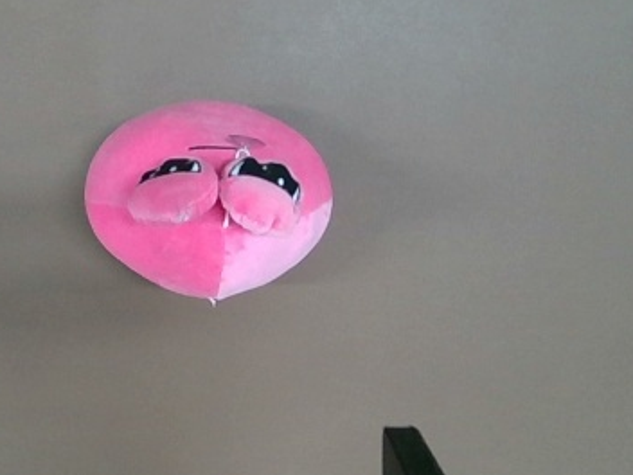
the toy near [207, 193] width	7 inches
